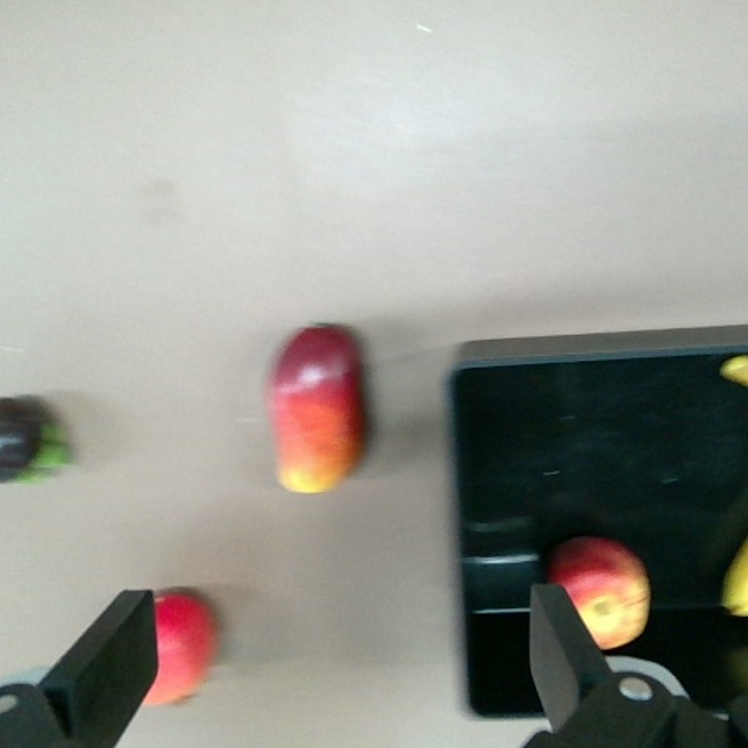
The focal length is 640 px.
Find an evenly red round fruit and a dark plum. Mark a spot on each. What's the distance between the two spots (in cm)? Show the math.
Evenly red round fruit: at (182, 640), depth: about 47.0 cm
Dark plum: at (10, 440), depth: about 44.7 cm
Gap in the image plane: about 19.0 cm
Depth gap = 47.0 - 44.7 = 2.3 cm
Distance = sqrt(gap in the image plane^2 + depth gap^2) = sqrt(19.0^2 + 2.3^2) = 19.1 cm
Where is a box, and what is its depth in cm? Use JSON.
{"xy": [629, 353], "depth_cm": 38.5}
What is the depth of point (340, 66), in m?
0.418
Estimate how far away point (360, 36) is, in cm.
41.2
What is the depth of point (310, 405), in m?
0.416
